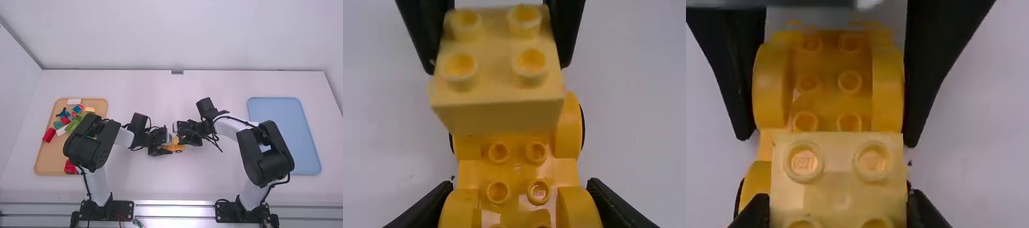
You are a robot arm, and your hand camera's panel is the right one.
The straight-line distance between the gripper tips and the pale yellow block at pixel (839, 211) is 5 millimeters.
